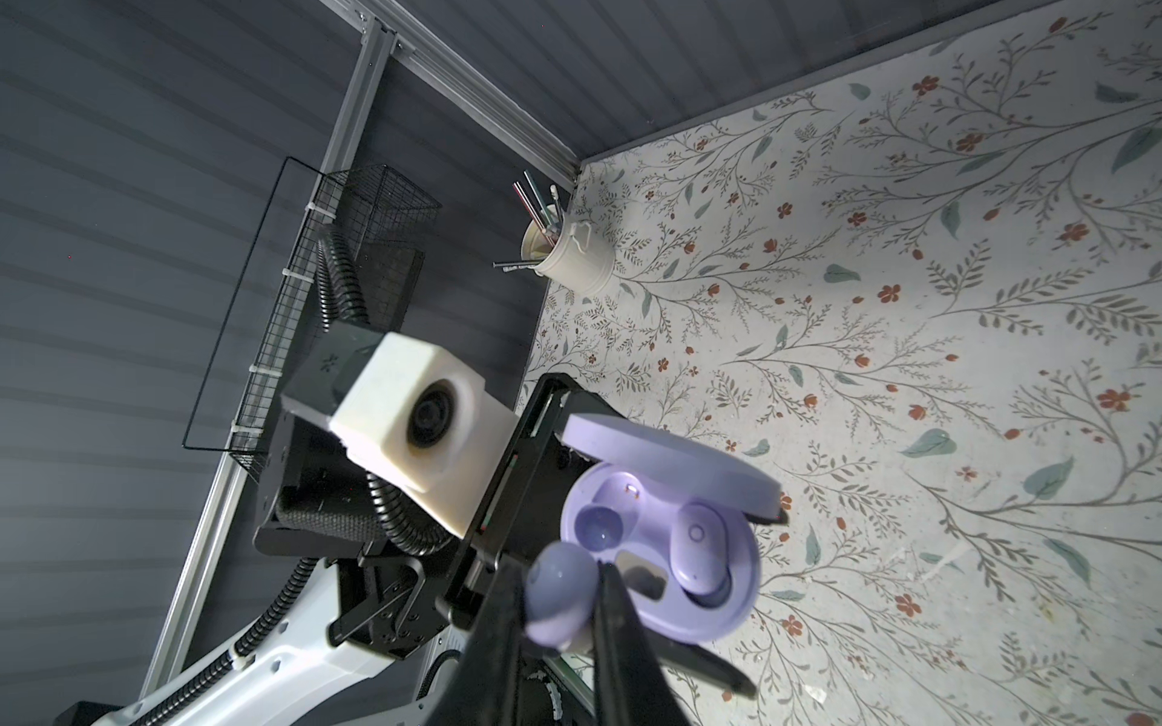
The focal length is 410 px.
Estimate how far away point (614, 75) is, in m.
0.59
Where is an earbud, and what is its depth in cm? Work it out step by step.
Location: (699, 570)
Endpoints: (670, 557), (727, 553)
Size in the image = √((727 − 670)² + (557 − 553)²) = 57 px
Physical size ≈ 1.4 cm
Depth = focal length × physical size / size in the image = 410 × 1.4 / 57 = 10.1 cm
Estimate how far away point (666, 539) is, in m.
0.12
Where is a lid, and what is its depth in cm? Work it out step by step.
Location: (672, 460)
Endpoints: (566, 424), (779, 499)
Size in the image = √((779 − 566)² + (499 − 424)²) = 226 px
Physical size ≈ 5.4 cm
Depth = focal length × physical size / size in the image = 410 × 5.4 / 226 = 9.8 cm
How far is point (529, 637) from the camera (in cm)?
7.7
